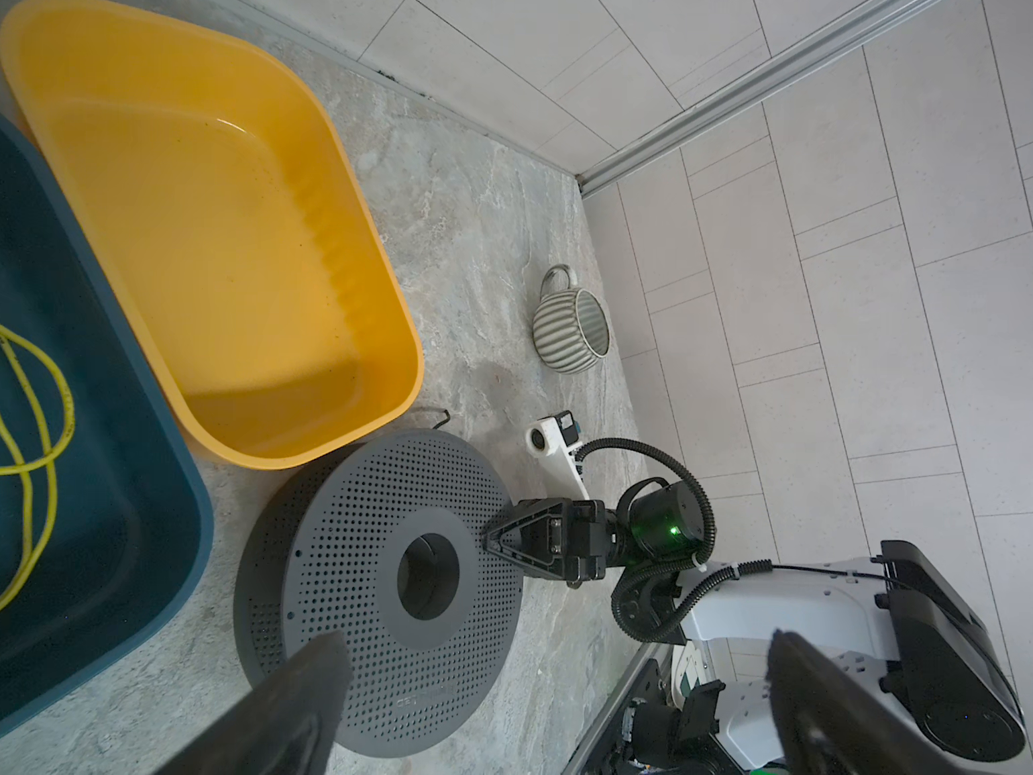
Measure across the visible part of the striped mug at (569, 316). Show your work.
True size ≈ 10.3 cm
Edges: (533, 339), (596, 300)
Size in the image = sqrt((596 - 533)^2 + (339 - 300)^2) = 74 px
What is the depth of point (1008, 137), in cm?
56.9
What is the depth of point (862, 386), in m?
0.685
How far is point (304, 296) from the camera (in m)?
0.350
